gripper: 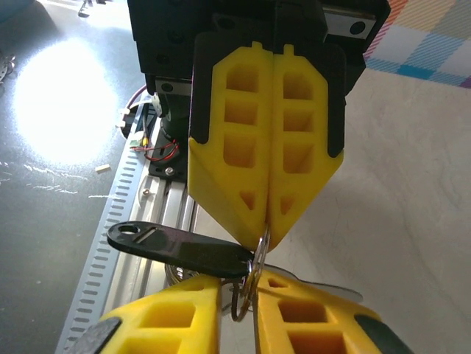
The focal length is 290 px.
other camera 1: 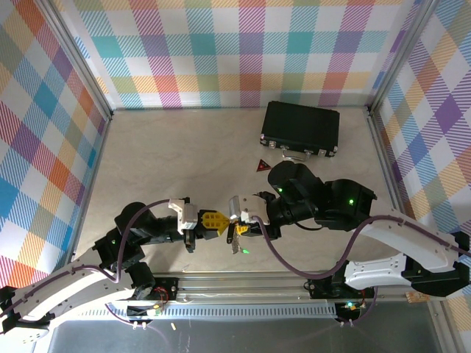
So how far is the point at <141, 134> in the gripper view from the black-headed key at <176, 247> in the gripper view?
roughly 0.434 m
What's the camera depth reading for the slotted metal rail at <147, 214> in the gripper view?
roughly 0.434 m
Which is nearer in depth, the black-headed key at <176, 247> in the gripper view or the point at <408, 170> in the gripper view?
the black-headed key at <176, 247> in the gripper view
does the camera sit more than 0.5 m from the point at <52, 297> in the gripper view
no
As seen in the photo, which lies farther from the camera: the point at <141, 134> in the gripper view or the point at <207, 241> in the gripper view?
the point at <141, 134> in the gripper view
